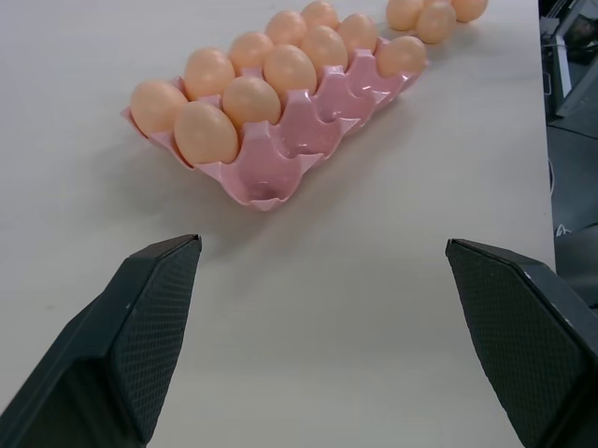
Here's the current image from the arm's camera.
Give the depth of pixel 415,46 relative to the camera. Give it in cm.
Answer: 25.3 cm
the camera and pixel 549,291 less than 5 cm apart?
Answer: No
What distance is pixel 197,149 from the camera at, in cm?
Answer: 19.6 cm
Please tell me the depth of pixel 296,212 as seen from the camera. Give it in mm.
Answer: 221 mm
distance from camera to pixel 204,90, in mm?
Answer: 223 mm
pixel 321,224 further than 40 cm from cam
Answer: No
